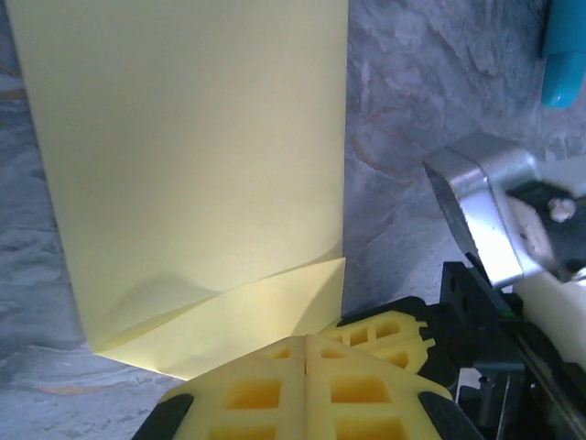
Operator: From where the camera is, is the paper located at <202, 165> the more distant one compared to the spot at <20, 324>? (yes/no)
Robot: yes
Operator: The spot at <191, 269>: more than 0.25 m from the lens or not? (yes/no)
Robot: no
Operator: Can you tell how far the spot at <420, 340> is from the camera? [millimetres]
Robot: It's roughly 129 mm from the lens.
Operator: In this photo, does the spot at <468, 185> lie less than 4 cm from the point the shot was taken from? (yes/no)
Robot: no
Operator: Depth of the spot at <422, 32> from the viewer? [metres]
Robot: The depth is 0.170 m.
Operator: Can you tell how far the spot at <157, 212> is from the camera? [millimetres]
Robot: I'd say 106 mm.
